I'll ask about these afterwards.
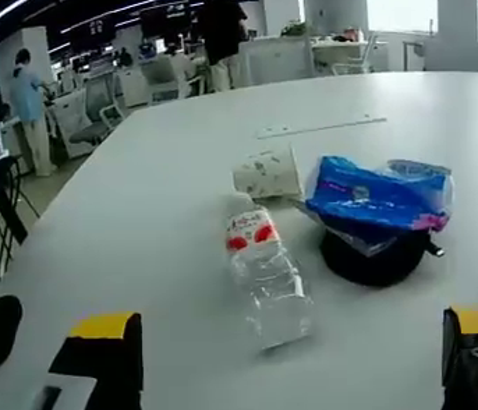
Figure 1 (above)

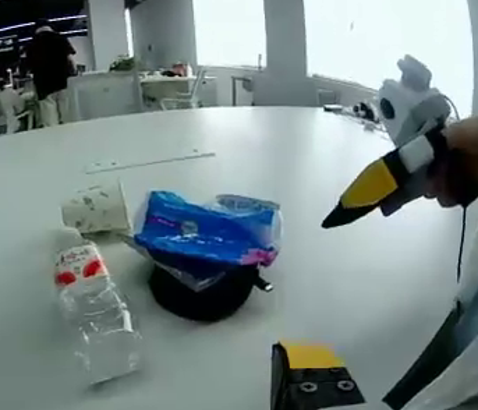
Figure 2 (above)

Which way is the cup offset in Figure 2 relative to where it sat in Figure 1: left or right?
left
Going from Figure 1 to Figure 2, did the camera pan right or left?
right
